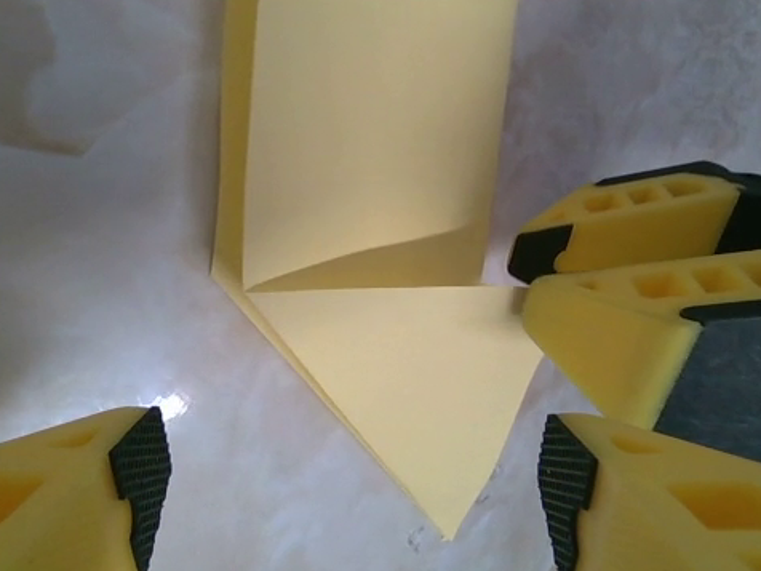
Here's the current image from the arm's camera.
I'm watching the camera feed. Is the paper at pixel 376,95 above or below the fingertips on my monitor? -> Above.
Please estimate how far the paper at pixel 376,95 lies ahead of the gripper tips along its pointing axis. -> About 8.0 cm.
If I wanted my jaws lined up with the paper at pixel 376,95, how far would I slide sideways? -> Right: 0.5 cm.
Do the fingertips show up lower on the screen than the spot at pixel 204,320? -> Yes.
